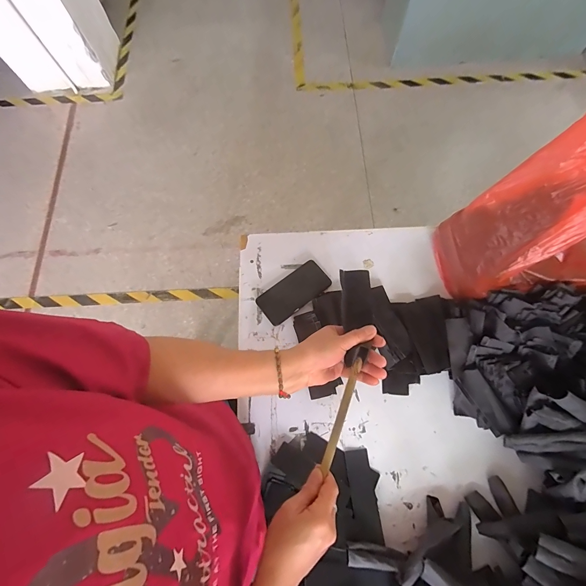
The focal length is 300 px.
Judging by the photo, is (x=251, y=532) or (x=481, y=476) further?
(x=481, y=476)

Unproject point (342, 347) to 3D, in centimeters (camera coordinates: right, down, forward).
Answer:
(6.9, 7.6, 42.2)

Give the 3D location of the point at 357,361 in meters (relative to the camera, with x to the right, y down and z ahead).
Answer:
(0.093, 0.099, 0.436)

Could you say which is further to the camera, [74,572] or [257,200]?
[257,200]

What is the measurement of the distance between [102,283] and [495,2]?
8.952 feet

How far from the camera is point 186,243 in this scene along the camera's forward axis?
160.4 centimetres

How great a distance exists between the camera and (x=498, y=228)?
1.809 ft

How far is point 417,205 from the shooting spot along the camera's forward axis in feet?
5.459

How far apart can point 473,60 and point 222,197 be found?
1889 millimetres

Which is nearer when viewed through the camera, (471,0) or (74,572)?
(74,572)

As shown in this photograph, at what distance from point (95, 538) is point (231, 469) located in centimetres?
21.8

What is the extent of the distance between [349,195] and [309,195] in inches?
8.57

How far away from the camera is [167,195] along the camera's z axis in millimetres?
1706

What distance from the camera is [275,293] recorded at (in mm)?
680

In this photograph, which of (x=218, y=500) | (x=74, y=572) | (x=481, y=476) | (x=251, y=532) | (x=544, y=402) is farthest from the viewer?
(x=481, y=476)

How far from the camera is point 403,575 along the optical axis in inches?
18.88

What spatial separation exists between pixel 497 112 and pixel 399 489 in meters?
2.377

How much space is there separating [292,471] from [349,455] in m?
0.114

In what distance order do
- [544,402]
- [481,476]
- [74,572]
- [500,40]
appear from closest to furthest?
[74,572] < [544,402] < [481,476] < [500,40]

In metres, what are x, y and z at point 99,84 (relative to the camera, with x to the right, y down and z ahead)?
(-1.317, -1.416, 2.045)

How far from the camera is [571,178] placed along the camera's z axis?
1.510 ft

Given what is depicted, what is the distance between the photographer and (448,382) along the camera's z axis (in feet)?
2.020

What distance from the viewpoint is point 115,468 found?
0.760 ft
